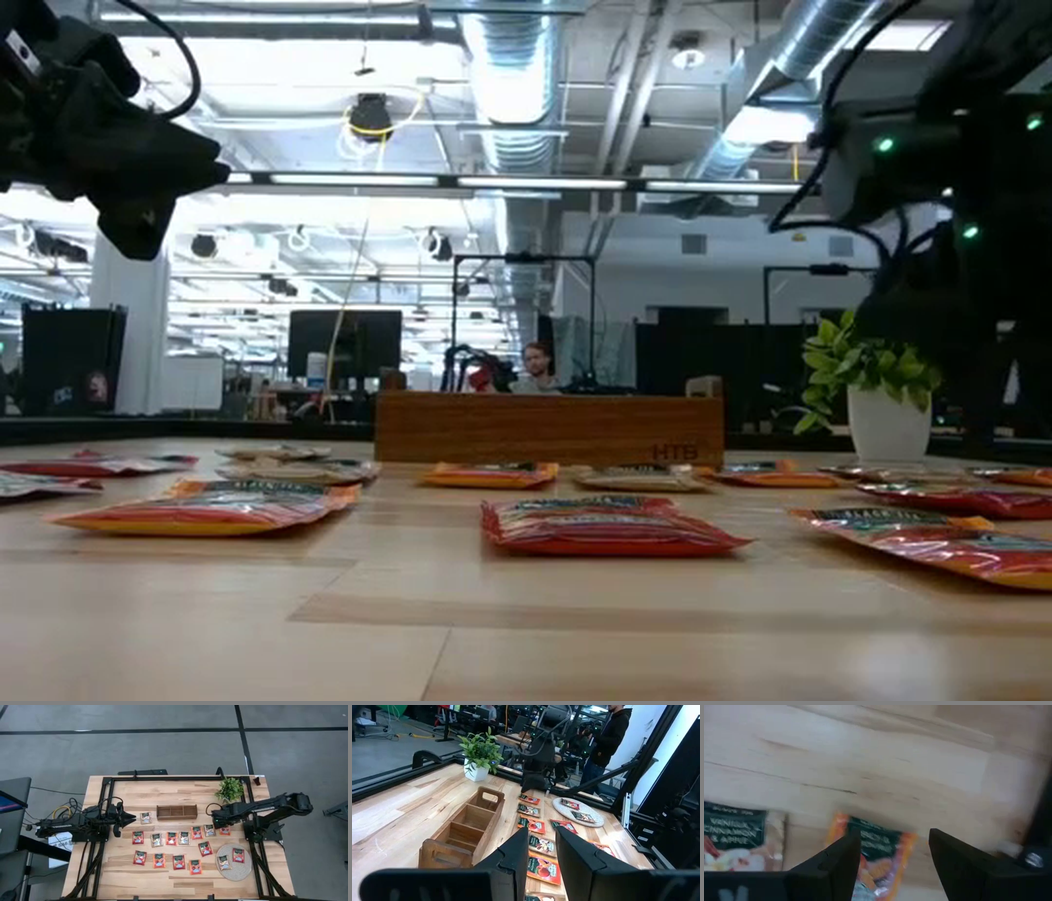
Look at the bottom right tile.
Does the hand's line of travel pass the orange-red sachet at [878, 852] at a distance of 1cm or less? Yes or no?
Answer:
no
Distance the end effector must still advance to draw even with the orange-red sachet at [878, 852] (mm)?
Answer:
about 20mm
